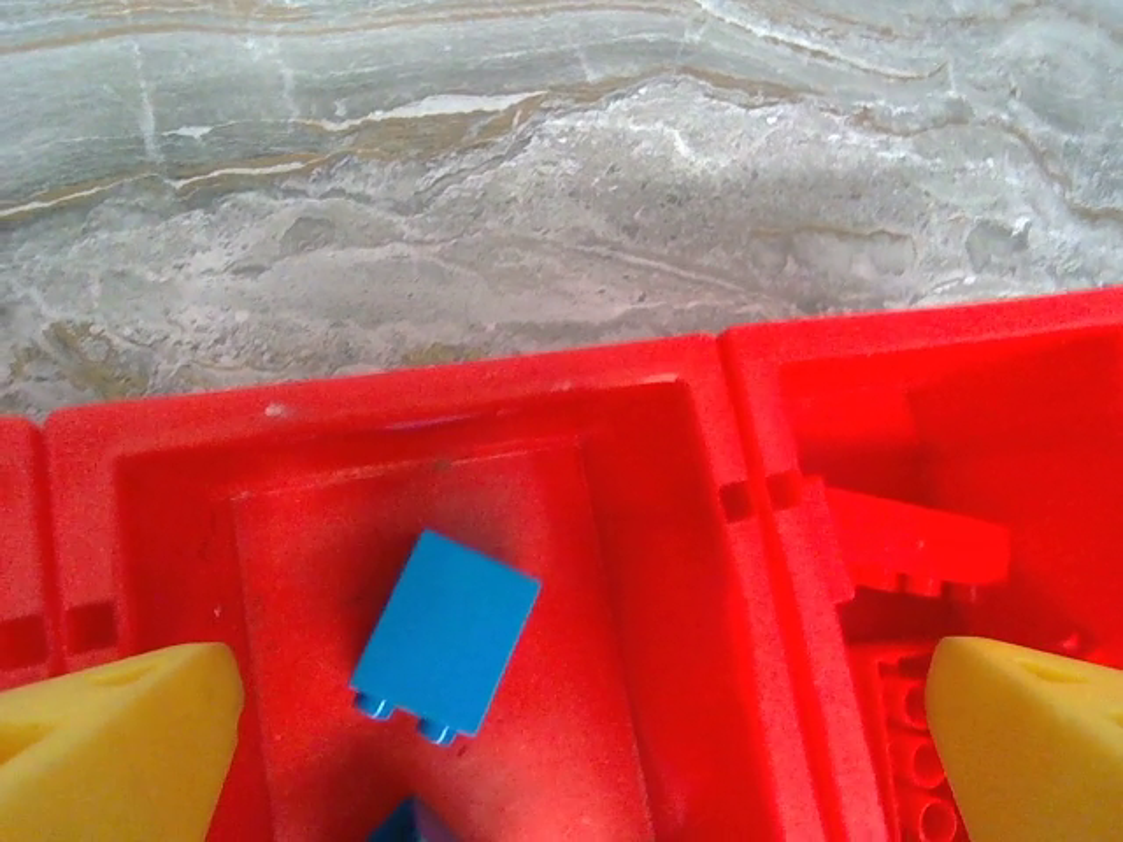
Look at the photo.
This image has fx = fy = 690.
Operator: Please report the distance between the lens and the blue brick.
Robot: 6.2 in
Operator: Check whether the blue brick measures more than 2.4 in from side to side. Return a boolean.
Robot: false
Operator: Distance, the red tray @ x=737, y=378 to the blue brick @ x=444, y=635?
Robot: 3.4 in
